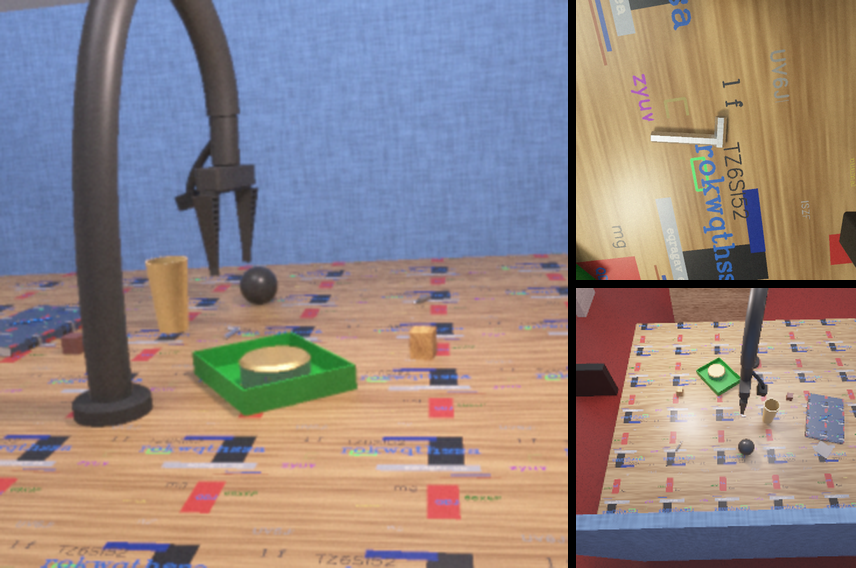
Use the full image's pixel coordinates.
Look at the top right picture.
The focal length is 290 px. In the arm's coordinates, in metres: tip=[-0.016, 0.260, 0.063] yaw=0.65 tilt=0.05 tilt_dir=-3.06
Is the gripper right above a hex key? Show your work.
Hex key: at (695, 137)
Going straight down, the gripper lands at: (704, 145)
Offset right in the image ≈ -0.006 m
Offset up in the image ≈ 0.006 m
Image right, in the arm's axes = (cos(yaw), sin(yaw)) = (cos(0.65), sin(0.65)) = (0.796, 0.605)
Image up, in the arm's axes = (-sin(yaw), cos(yaw)) = (-0.605, 0.796)
Move = offset right × image right + offset up × image up = -0.006 × (0.796, 0.605) + 0.006 × (-0.605, 0.796) = (-0.008, 0.001) m
Goal = tip + move = (-0.016, 0.260) + (-0.008, 0.001) = (-0.024, 0.261) m
Length of the move = √((-0.008)² + 0.001²) = 0.008 m
Lined up (within 0.02 m)? 0.008 < 0.02, so yes
